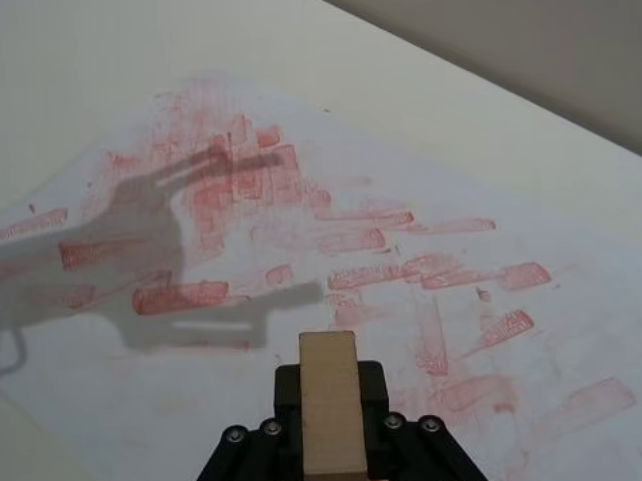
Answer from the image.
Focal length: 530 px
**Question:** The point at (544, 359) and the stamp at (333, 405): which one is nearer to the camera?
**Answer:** the stamp at (333, 405)

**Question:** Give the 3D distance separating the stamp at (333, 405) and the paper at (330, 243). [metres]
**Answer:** 0.106 metres

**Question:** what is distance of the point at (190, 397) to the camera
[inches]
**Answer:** 7.9 inches

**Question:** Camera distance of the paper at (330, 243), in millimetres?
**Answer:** 244 millimetres

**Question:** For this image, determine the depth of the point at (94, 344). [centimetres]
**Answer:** 21.5 centimetres

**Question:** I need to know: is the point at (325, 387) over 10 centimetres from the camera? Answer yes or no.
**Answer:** yes

